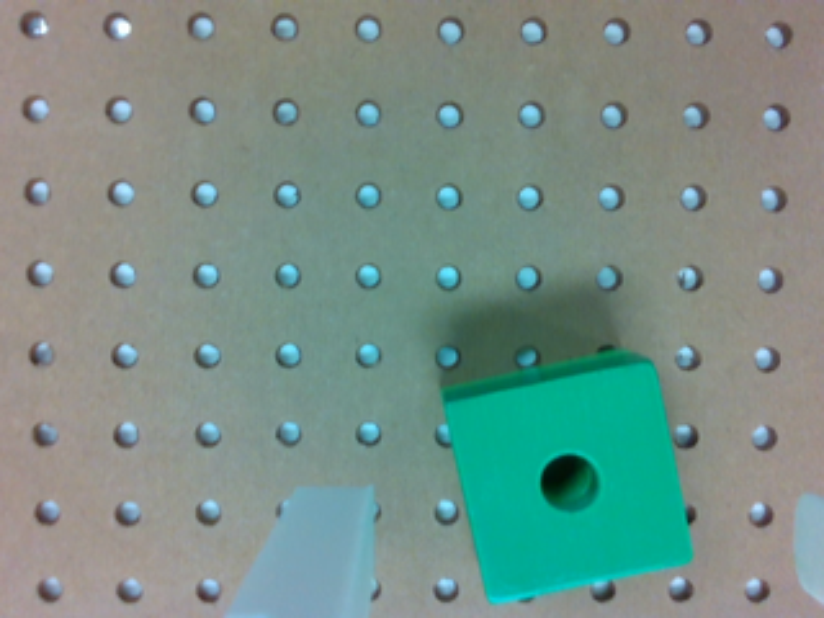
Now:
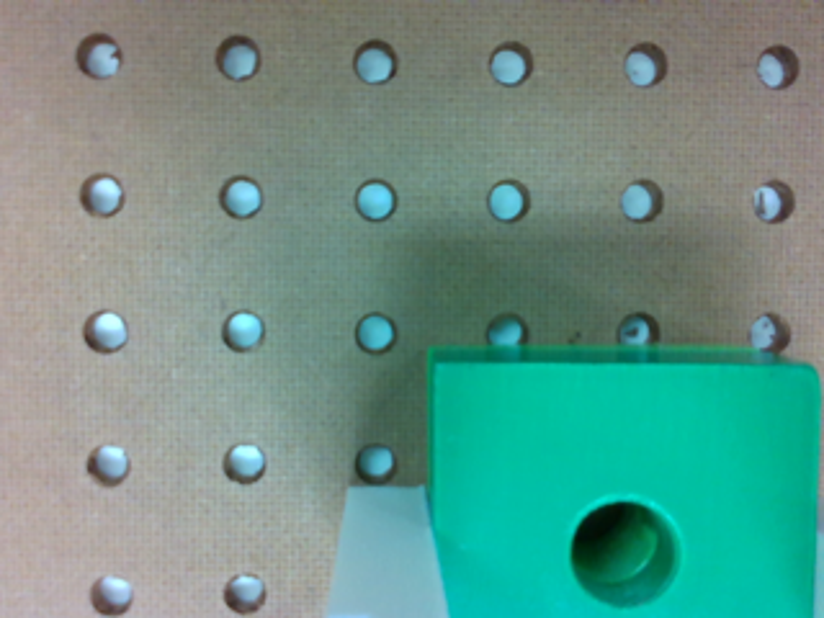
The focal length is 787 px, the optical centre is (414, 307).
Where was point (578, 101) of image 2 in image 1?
[570, 218]
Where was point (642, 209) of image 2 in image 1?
[610, 282]
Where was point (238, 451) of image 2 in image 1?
[364, 427]
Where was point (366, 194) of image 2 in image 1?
[443, 273]
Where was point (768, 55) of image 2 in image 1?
[688, 188]
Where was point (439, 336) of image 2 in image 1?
[486, 358]
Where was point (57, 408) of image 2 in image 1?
[259, 400]
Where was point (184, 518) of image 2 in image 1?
[332, 467]
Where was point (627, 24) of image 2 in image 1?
[600, 172]
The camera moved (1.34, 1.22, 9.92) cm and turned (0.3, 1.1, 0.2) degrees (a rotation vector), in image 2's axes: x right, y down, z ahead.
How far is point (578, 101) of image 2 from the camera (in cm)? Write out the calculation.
Same point in image 1: (570, 218)
Lens distortion: small
With the camera's turn undone = (570, 218) rotated by (-0.3, -1.1, -0.2) degrees = (554, 222)
Shift in y = 222 − 101 = 121 px
Pixels from centre = 222 − 307 = -85 px
Depth = (focal length × move down − pixels from centre × move ahead) ÷ shift = (787 × 1.22 − (-85) × 9.92) ÷ 121 = (960.14 − (-843.2)) ÷ 121 = 1803.34 ÷ 121 = 14.9 cm
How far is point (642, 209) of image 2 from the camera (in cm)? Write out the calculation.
Same point in image 1: (610, 282)
Lens distortion: small
With the camera's turn undone = (610, 282) rotated by (-0.3, -1.1, -0.2) degrees = (594, 286)
Shift in y = 286 − 209 = 77 px
Pixels from centre = 286 − 307 = -21 px
Depth = (focal length × move down − pixels from centre × move ahead) ÷ shift = (787 × 1.22 − (-21) × 9.92) ÷ 77 = (960.14 − (-208.32)) ÷ 77 = 1168.46 ÷ 77 = 15.2 cm
